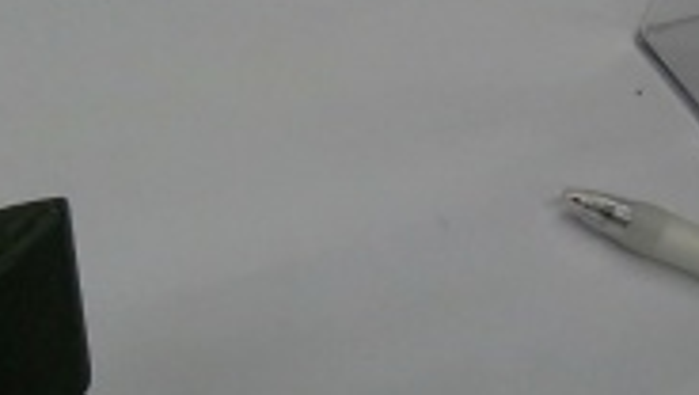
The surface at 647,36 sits 0.234 m from the camera.
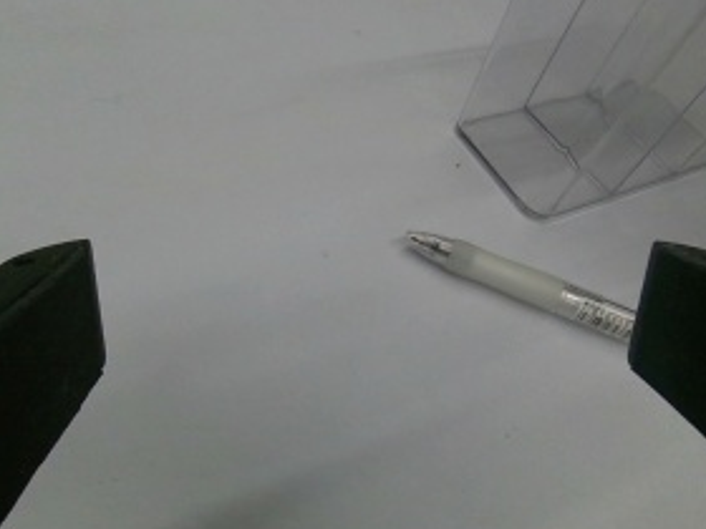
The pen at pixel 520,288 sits 0.190 m from the camera.
